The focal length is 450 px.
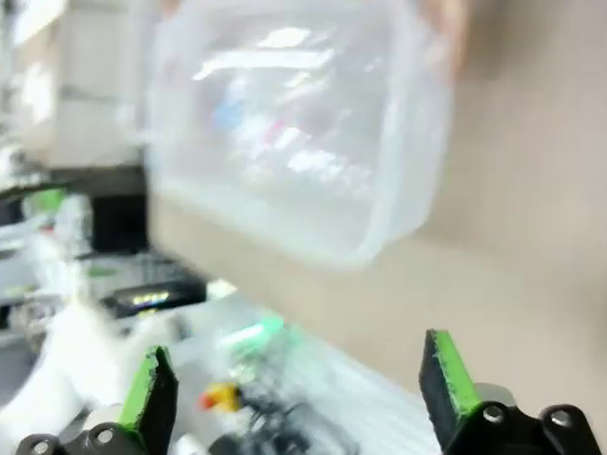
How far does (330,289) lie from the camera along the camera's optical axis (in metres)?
0.592

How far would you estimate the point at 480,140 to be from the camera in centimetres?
42.0

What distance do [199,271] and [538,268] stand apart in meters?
0.618

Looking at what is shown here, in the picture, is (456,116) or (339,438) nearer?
(456,116)

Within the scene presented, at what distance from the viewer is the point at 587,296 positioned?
35.4 cm

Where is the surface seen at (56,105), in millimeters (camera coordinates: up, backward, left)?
(547, -1753, 1081)

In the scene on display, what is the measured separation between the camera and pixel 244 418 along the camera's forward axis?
101.7cm

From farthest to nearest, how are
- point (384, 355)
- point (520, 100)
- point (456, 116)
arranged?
point (384, 355) > point (456, 116) > point (520, 100)

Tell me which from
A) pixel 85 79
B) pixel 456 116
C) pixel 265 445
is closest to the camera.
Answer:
pixel 456 116

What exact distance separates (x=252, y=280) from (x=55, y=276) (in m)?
1.586

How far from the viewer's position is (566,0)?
1.087 feet

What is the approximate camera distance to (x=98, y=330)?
0.768 m

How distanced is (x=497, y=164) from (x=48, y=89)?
1.900m

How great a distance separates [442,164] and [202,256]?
0.508 m

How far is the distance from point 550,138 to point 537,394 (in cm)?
24.8

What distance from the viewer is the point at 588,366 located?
1.155 feet

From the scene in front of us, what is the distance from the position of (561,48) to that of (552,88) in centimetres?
3.9

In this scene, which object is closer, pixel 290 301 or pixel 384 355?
pixel 384 355

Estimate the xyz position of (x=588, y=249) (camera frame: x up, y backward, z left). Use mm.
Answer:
(-17, -351, -256)

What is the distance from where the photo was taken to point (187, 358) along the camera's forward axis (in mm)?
849

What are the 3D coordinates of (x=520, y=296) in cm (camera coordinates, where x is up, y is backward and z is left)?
(-6.6, -40.4, -21.1)

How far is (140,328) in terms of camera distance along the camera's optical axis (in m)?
0.795

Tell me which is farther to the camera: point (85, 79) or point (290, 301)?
point (85, 79)
